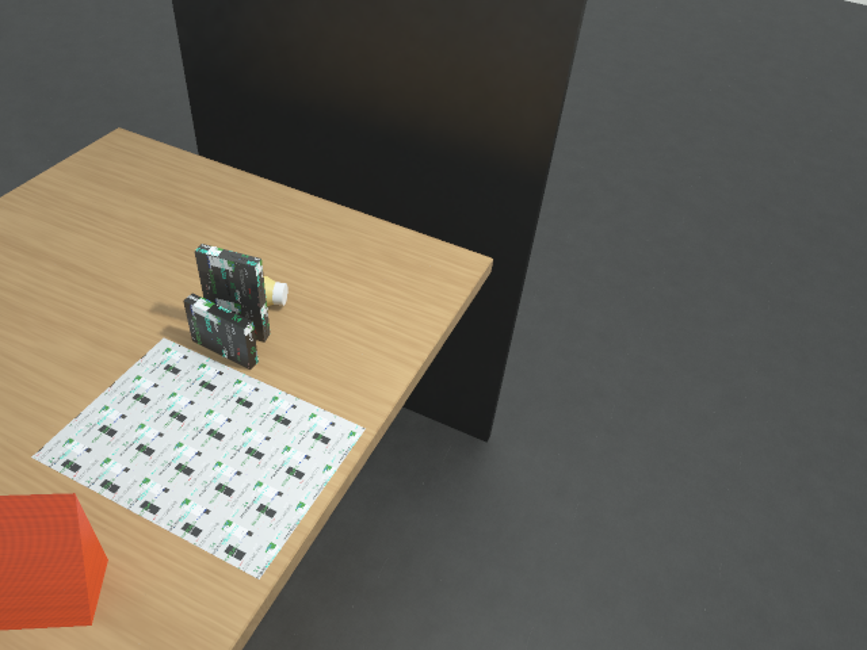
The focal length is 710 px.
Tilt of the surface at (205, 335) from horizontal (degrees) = 90°
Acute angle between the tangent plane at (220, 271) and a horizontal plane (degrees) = 90°
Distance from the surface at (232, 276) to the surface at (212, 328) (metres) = 0.070 metres
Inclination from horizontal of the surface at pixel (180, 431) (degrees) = 0°
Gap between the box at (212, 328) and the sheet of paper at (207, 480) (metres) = 0.008 metres
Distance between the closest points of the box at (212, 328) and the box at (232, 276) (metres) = 0.014 metres
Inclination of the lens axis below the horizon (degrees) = 44°
